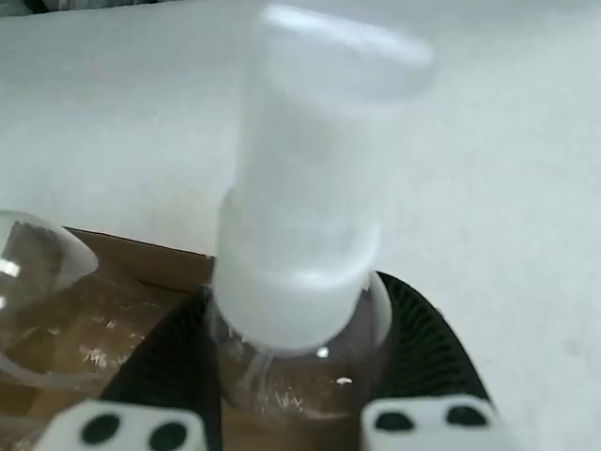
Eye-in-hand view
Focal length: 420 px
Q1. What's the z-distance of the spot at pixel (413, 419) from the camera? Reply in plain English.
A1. Looking through the camera, the spot at pixel (413, 419) is about 6.8 centimeters away.

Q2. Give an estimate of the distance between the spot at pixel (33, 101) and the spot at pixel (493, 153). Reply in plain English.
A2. The vector from the spot at pixel (33, 101) to the spot at pixel (493, 153) has a length of 24.2 centimeters.

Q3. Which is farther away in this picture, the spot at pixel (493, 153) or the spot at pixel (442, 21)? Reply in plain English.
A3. Of the two, the spot at pixel (493, 153) and the spot at pixel (442, 21), the farther is the spot at pixel (442, 21).

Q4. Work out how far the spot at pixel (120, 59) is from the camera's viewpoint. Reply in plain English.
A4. The camera depth at the spot at pixel (120, 59) is 24.0 centimeters.

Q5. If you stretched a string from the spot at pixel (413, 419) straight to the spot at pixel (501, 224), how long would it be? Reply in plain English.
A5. A string stretched from the spot at pixel (413, 419) to the spot at pixel (501, 224) would measure 13.5 centimeters.

